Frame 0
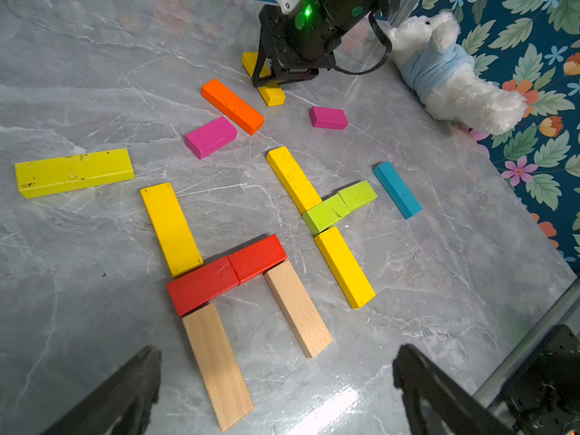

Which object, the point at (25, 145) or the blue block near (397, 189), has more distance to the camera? The blue block near (397, 189)
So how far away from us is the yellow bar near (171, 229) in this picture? ~236 mm
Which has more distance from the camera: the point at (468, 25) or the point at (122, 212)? The point at (468, 25)
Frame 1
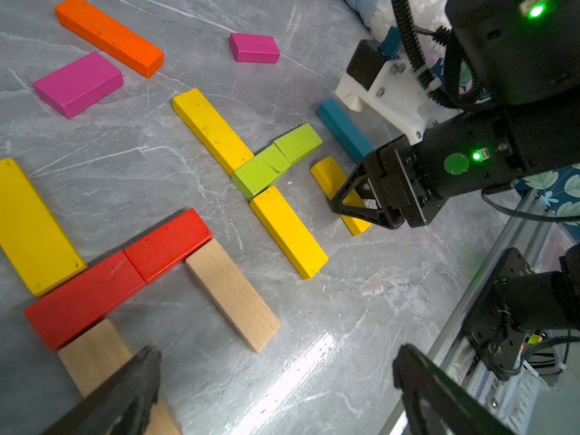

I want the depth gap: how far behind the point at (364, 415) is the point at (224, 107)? ~51 mm
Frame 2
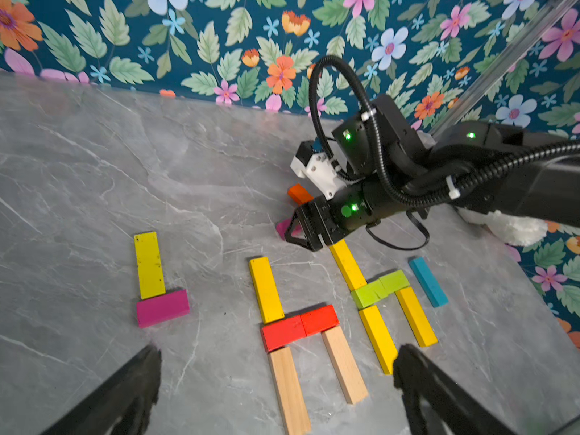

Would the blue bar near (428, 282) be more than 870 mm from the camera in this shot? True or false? False
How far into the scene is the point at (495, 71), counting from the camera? ~677 mm
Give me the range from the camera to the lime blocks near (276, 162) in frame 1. ~258 mm
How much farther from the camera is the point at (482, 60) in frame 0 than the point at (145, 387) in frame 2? 502 mm
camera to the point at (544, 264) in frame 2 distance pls ~631 mm
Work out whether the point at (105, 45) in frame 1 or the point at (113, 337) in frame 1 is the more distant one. The point at (105, 45) in frame 1
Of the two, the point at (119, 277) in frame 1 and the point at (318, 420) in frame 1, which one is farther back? The point at (318, 420) in frame 1
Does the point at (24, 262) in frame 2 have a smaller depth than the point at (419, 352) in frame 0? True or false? False
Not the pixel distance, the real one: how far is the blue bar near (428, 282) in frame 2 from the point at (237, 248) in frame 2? ~366 mm
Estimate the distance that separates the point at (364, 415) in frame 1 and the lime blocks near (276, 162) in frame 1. ~241 mm
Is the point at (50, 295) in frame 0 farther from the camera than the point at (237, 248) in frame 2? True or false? False
